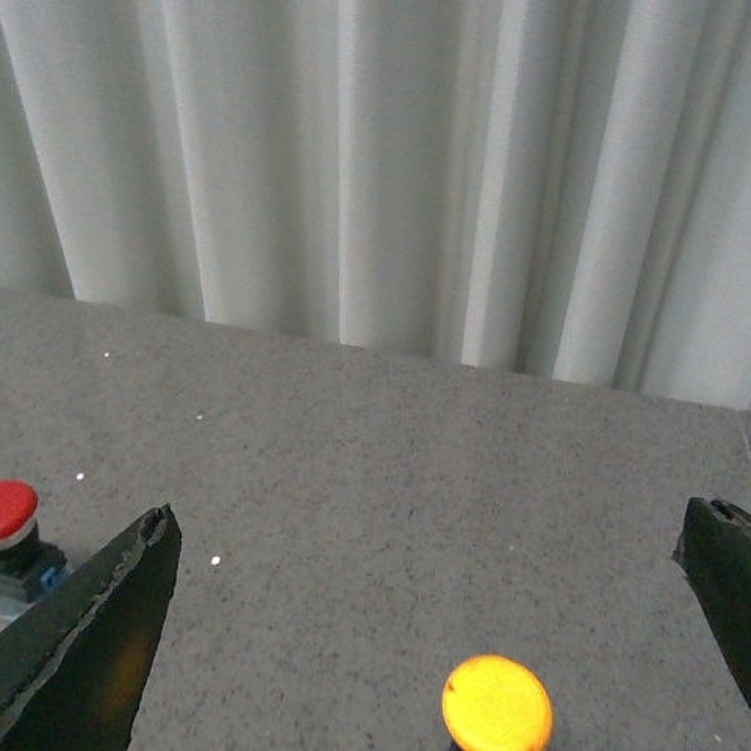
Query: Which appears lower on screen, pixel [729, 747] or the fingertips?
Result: In the camera image, pixel [729, 747] appears lower than the fingertips.
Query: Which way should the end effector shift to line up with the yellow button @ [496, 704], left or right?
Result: Right!
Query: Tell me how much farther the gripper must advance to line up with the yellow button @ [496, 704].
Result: 5.7 centimeters ahead.
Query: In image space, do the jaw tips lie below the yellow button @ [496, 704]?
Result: No.
